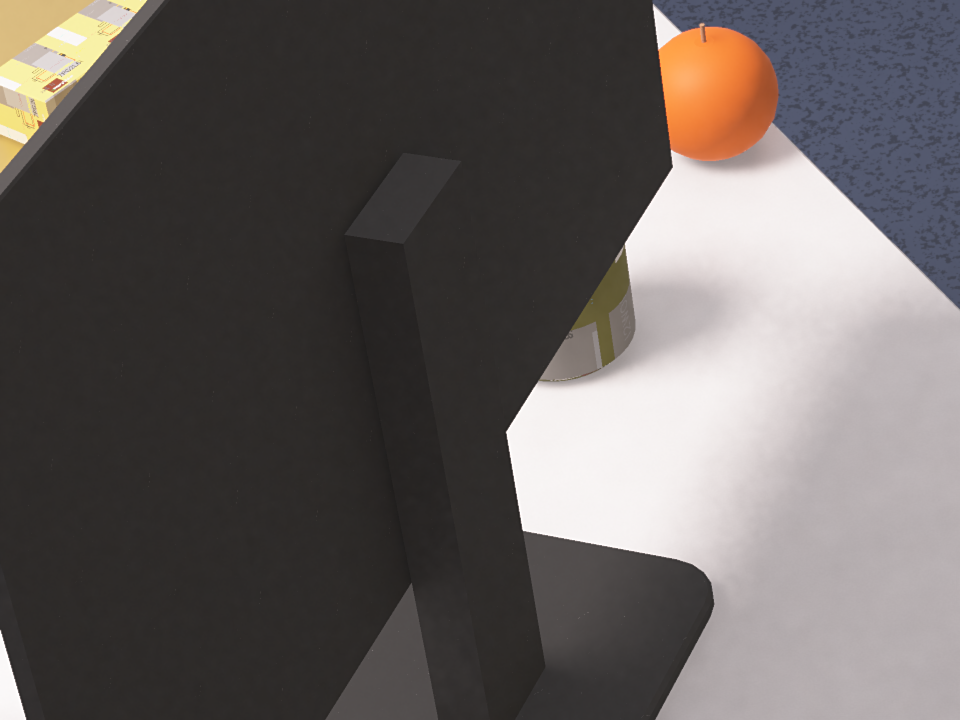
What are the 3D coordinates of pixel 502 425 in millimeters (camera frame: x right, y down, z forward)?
(9, 27, 1504)

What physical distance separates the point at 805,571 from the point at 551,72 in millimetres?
254

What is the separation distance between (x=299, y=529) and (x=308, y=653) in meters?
0.055

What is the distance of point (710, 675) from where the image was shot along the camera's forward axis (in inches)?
62.47

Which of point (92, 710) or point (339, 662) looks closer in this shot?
point (92, 710)

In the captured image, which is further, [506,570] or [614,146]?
[614,146]

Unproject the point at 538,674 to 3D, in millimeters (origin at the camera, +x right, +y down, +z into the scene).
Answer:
(25, 136, 1584)

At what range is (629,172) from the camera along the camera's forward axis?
5.465ft

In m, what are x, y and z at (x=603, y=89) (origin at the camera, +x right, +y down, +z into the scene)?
(0.055, -0.120, 1.621)

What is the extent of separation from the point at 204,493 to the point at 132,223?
12.5cm

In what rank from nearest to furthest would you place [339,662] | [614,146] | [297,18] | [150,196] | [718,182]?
[150,196] → [297,18] → [339,662] → [614,146] → [718,182]

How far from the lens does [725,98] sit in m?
1.844

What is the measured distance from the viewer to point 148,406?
1277mm

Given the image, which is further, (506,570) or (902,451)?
(902,451)

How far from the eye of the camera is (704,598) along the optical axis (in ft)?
5.286

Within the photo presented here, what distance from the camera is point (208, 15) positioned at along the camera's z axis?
1273mm

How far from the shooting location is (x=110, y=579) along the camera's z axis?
127.0cm

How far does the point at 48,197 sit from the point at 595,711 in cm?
46.5

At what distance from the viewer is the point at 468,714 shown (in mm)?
1544

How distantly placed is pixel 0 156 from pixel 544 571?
0.488 m

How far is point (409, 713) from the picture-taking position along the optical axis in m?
1.579

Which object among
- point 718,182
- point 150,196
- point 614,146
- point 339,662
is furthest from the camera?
point 718,182

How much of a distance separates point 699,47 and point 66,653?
70.5cm
